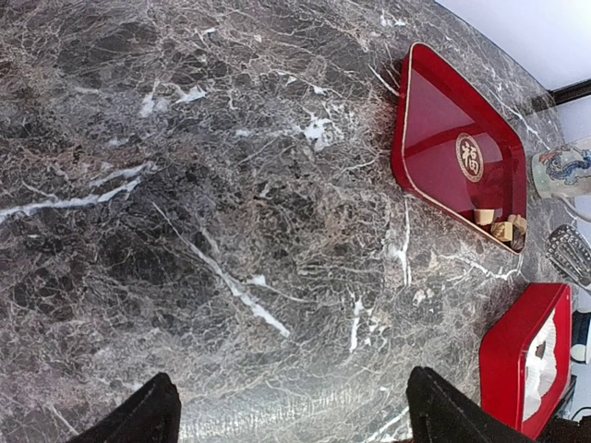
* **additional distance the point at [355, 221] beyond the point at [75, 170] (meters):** 0.076
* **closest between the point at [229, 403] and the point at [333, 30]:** point at [229, 403]
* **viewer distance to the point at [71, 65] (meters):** 0.150
